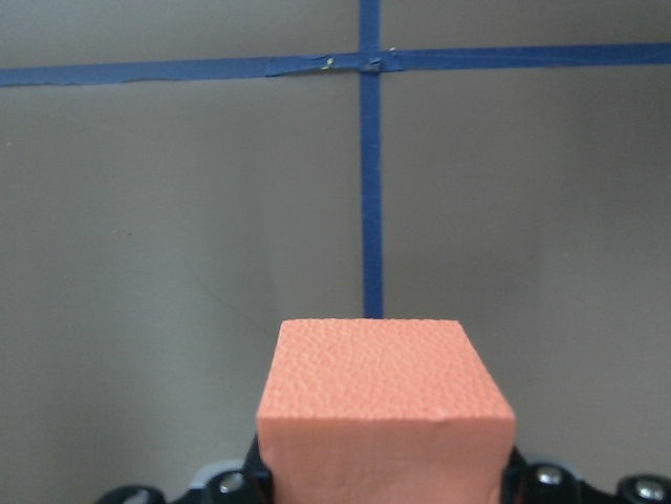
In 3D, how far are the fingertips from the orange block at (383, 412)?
6.0 centimeters

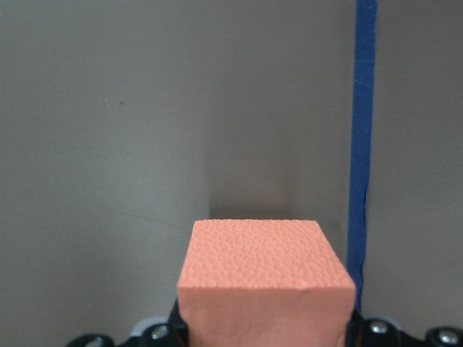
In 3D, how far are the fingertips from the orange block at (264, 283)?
5.4 centimeters

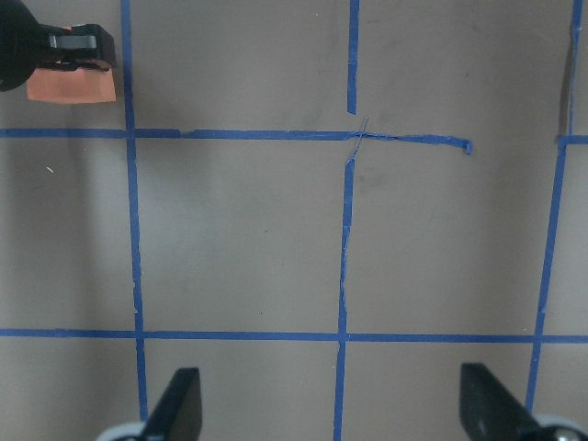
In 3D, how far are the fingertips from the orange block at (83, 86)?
37.8 centimeters

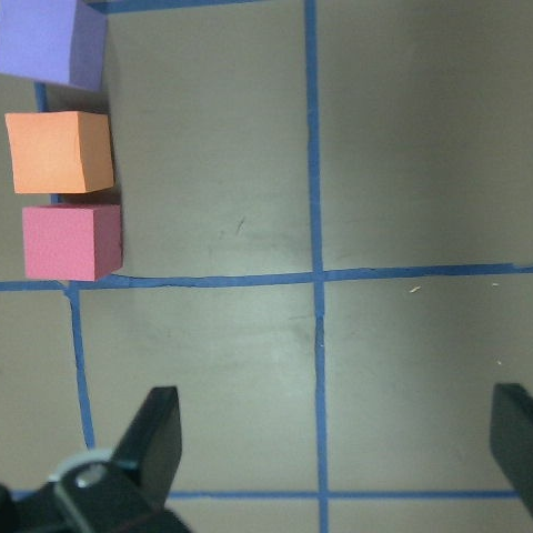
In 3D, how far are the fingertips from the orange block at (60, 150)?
34.4 centimeters

